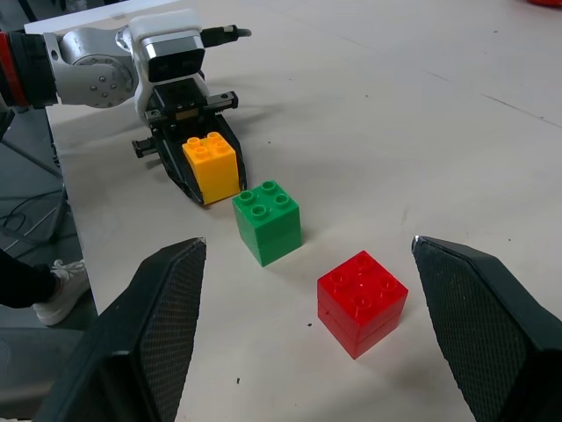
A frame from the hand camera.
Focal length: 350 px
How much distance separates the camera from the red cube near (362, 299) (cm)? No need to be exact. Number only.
16
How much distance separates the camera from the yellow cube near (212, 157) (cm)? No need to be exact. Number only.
24
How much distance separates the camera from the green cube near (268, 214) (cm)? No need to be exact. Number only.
20
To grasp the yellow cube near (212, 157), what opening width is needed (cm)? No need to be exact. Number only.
3
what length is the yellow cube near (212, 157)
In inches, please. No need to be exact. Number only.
2
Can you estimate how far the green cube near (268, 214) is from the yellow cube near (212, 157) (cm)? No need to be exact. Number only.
7
